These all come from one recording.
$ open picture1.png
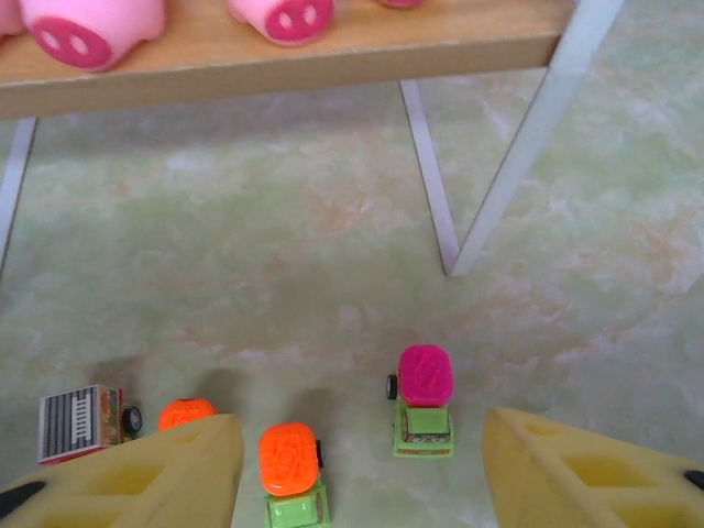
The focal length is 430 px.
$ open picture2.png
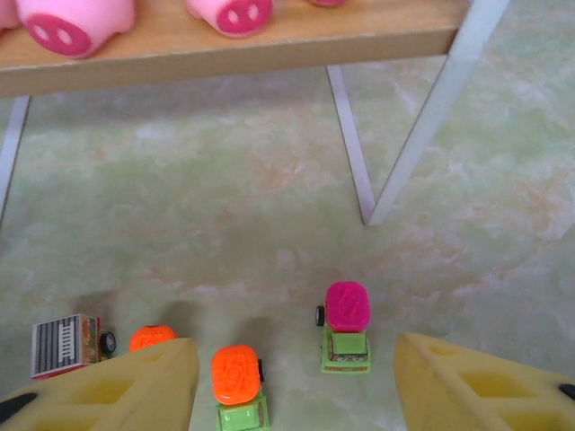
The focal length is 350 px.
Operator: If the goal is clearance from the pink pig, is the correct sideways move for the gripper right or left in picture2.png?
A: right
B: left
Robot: A: right
